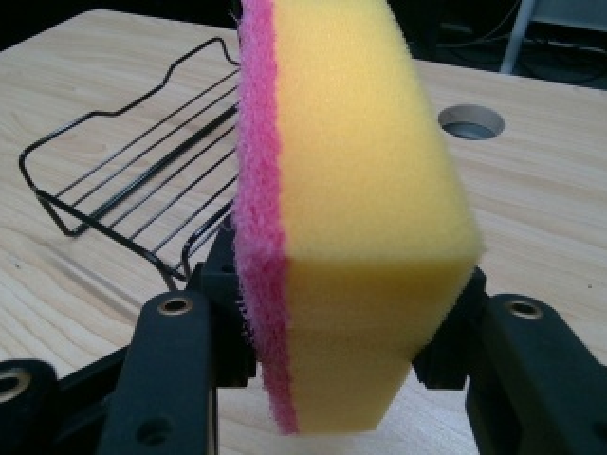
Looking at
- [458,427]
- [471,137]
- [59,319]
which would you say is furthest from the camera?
[471,137]

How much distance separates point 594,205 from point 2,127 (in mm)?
484

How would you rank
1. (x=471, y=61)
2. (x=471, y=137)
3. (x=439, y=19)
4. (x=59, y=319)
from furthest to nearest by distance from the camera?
(x=471, y=61)
(x=439, y=19)
(x=471, y=137)
(x=59, y=319)

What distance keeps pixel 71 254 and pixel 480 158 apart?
0.943 ft

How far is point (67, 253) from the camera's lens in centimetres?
26.2

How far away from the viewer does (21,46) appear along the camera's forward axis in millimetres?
506

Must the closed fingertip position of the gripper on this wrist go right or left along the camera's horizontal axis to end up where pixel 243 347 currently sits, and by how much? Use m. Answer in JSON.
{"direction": "left", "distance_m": 0.017}

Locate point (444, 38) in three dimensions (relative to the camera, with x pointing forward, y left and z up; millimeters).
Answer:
(1835, -625, 837)

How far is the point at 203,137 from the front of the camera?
34.3cm

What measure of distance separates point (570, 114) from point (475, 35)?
175.4cm

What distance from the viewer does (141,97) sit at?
1.297ft

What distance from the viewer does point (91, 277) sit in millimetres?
248

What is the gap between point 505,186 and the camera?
0.910ft

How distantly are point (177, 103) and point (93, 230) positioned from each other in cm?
16.3

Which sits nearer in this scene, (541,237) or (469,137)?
(541,237)

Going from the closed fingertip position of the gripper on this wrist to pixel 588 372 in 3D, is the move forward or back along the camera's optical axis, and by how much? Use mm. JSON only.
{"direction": "back", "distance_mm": 56}

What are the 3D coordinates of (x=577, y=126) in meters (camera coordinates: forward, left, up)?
(0.316, -0.207, 0.077)

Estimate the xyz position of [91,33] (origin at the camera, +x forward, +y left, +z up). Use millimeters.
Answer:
(517, 271, 250)

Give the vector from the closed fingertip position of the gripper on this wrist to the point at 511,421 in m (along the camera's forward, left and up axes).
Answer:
(-0.048, -0.027, -0.024)

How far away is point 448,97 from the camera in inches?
14.00

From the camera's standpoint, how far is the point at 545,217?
0.843 ft

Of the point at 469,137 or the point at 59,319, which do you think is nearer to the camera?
the point at 59,319

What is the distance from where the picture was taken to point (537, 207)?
26.2cm

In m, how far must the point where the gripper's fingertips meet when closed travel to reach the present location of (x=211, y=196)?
0.195

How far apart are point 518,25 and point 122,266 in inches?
61.03

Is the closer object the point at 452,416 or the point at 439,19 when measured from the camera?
the point at 452,416

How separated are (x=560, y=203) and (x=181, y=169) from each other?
26.3cm
